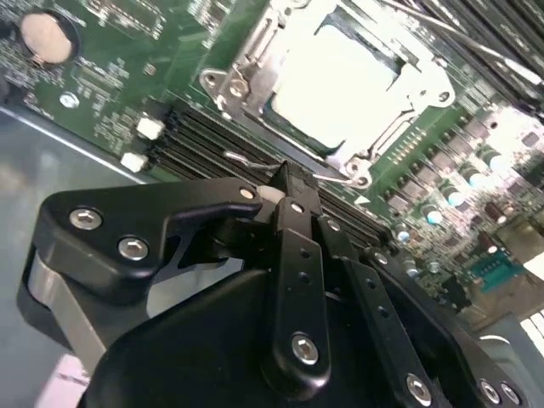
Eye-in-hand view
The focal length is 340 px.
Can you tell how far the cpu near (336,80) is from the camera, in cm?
14.8 centimetres from the camera.
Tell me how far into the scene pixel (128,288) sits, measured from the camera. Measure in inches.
Maybe 2.7 inches.
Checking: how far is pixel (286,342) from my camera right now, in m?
The depth is 0.064 metres.
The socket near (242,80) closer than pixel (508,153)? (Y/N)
Y.
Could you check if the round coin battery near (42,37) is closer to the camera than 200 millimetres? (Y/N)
Y.
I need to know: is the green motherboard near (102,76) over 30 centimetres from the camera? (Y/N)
N.
